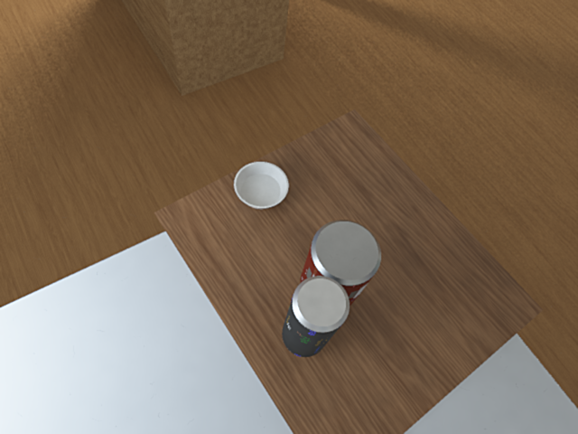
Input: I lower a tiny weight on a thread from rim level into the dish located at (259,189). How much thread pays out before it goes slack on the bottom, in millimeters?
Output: 16 mm
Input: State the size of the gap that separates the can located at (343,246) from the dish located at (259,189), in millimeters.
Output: 85 mm
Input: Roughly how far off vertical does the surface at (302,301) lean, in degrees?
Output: 90 degrees
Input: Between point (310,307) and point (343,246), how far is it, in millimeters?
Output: 86 mm
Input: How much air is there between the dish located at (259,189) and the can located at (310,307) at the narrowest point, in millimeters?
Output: 139 mm
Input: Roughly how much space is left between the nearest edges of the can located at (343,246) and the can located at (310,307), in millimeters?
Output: 8 mm
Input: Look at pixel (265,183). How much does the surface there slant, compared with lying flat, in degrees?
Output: 0 degrees
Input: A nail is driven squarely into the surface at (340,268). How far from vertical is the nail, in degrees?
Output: 0 degrees
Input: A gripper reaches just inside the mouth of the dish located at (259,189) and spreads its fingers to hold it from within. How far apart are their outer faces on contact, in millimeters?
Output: 68 mm
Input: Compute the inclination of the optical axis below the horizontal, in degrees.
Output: 62 degrees
